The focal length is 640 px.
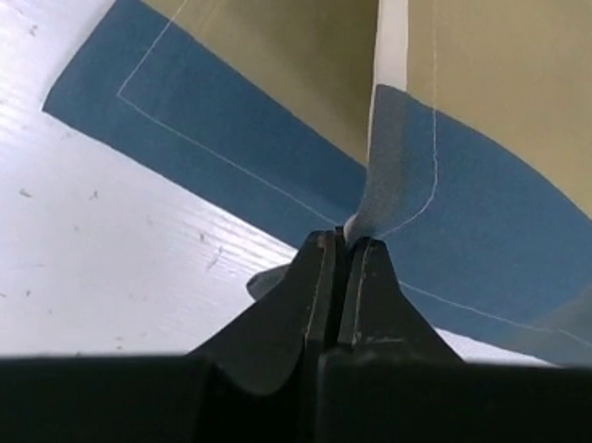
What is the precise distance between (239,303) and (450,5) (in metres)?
0.177

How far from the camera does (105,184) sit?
277mm

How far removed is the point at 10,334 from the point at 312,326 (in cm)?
25.2

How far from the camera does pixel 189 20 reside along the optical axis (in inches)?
9.68

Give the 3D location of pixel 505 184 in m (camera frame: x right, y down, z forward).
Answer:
(0.107, -0.019, 0.315)

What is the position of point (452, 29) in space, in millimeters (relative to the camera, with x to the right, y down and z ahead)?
(68, -84, 267)

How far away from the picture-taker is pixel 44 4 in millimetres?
234

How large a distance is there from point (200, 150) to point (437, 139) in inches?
4.29

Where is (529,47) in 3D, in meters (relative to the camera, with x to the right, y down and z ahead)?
(0.108, -0.081, 0.279)

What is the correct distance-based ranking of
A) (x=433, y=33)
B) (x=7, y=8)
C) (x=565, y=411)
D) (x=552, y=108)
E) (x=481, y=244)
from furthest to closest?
1. (x=481, y=244)
2. (x=552, y=108)
3. (x=433, y=33)
4. (x=7, y=8)
5. (x=565, y=411)

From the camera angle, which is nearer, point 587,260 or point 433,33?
point 433,33

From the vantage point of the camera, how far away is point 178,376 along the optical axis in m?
0.040

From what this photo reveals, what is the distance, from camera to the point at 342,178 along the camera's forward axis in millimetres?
299

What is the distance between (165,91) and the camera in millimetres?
260

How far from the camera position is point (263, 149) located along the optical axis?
0.283 m

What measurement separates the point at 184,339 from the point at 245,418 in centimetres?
29.3

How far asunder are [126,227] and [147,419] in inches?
10.38

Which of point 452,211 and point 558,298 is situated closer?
point 452,211

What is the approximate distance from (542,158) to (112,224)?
210 millimetres

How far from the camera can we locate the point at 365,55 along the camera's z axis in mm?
267

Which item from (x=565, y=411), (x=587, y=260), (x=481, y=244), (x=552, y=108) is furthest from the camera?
(x=587, y=260)

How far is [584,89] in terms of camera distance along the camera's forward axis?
30.0 centimetres
